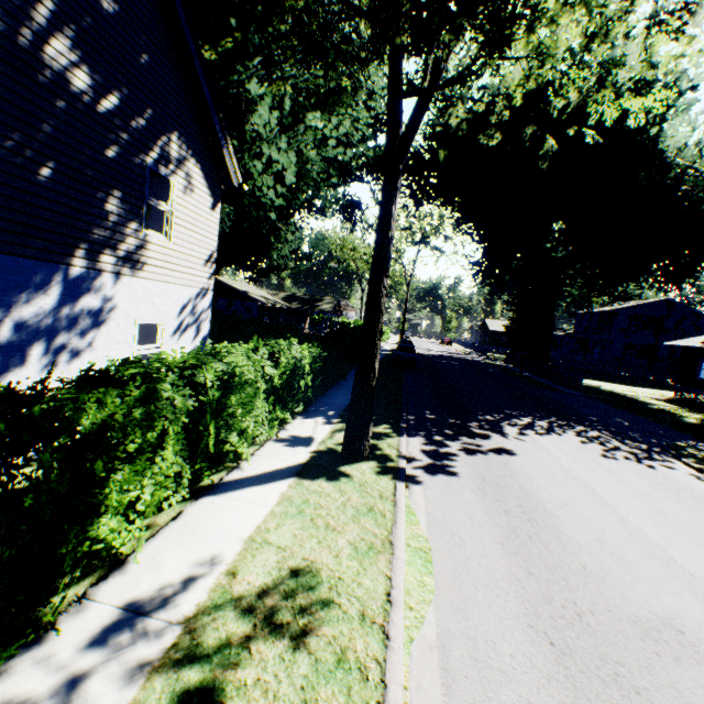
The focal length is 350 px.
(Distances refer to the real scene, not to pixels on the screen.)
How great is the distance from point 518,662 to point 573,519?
12.9ft

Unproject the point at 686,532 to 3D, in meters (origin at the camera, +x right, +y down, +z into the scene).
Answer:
(6.35, 3.43, 6.67)

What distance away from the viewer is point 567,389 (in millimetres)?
25234

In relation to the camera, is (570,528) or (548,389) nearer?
(570,528)

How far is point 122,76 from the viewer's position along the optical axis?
688cm

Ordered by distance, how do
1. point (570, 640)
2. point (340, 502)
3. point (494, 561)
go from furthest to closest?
point (340, 502) > point (494, 561) > point (570, 640)

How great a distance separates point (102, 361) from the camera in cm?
735

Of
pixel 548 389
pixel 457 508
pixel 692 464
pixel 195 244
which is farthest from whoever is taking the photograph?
pixel 548 389

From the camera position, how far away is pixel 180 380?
5102mm

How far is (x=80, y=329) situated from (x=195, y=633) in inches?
233

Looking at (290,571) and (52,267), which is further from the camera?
(52,267)

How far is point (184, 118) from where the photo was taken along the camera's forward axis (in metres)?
8.72

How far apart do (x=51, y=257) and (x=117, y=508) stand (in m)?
4.58

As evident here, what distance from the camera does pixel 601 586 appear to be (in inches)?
191

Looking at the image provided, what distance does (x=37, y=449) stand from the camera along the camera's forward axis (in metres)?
2.88

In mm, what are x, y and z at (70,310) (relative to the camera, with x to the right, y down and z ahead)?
(-5190, -762, 6500)

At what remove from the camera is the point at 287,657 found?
10.5ft

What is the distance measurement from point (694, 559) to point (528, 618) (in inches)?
156

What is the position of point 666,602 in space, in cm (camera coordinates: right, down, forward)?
(419, 334, 470)

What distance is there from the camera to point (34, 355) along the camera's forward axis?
19.6 feet

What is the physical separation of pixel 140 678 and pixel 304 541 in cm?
224

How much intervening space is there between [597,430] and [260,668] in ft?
50.3
